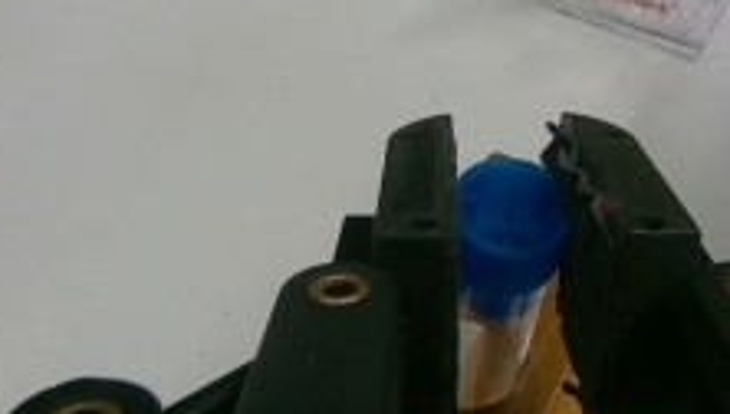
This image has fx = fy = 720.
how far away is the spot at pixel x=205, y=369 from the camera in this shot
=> around 8.6 inches
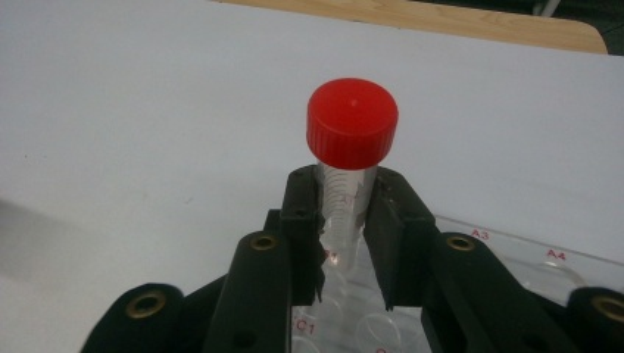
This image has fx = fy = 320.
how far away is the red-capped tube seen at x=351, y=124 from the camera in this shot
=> around 2.2 inches
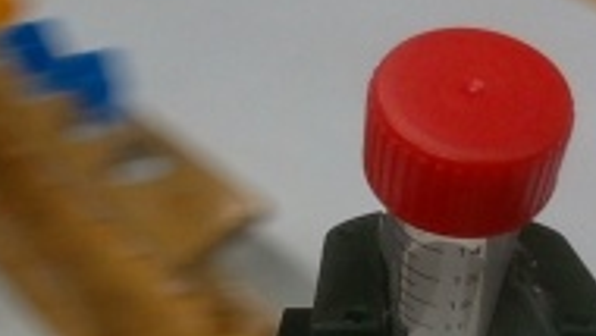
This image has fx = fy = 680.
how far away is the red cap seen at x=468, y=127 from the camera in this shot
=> around 2.3 inches
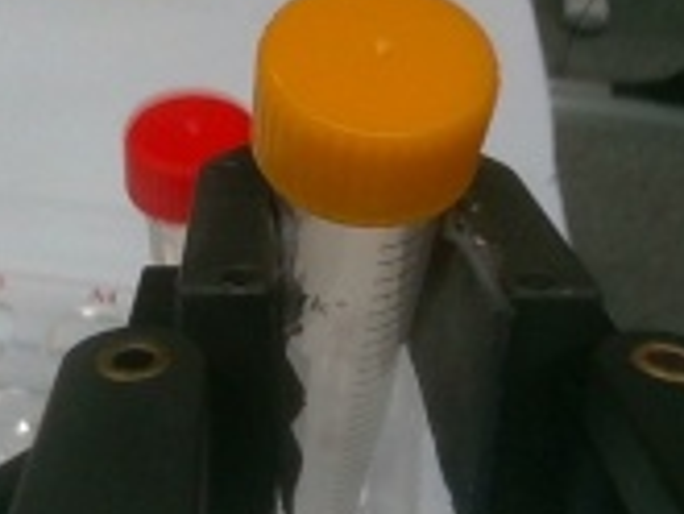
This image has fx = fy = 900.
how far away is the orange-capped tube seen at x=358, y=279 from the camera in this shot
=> around 3.1 inches
